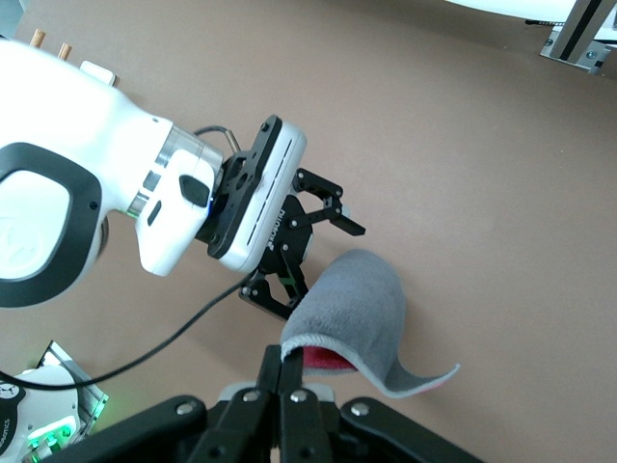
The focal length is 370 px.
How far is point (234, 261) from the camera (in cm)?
29.0
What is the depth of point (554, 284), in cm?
51.5
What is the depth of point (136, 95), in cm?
83.0
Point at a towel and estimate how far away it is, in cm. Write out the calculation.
Pixel: (352, 313)
Endpoints: (316, 282), (395, 398)
Size in the image = √((395 − 316)² + (398 − 282)²) = 140 px
Real size ≈ 7.3 cm
Distance = focal length × real size / size in the image = 370 × 7.3 / 140 = 19.3 cm
